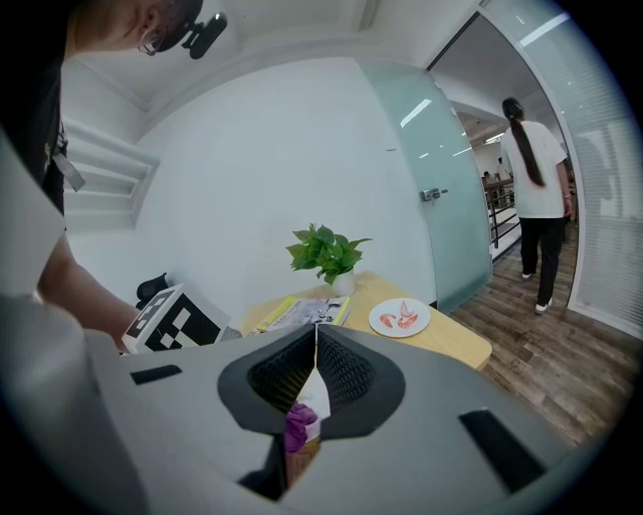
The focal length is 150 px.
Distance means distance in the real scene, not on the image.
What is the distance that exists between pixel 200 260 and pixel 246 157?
799 millimetres

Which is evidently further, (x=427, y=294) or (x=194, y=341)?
(x=427, y=294)

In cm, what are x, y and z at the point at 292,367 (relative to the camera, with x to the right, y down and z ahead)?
(-1.6, 6.7, 7.5)

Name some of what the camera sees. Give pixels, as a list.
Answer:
- plate (312,395)
- cloth (298,425)

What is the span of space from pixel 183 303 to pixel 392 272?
111.9cm

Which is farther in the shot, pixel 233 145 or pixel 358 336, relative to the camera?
pixel 233 145

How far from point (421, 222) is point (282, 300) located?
3.513ft

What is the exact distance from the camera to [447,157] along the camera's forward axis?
3.019ft

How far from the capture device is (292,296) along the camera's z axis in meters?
0.670

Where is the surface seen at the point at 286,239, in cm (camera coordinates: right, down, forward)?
(-21.7, -8.4, 96.3)

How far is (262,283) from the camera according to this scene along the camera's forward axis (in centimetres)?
98.1

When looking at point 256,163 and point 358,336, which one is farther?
point 256,163

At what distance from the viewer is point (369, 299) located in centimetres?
48.0

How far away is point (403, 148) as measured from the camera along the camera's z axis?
927mm

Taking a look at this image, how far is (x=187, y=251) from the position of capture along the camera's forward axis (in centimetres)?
92.7

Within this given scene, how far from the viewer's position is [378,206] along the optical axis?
0.972 metres

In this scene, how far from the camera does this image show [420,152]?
91.9cm

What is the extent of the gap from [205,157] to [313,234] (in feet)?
3.668
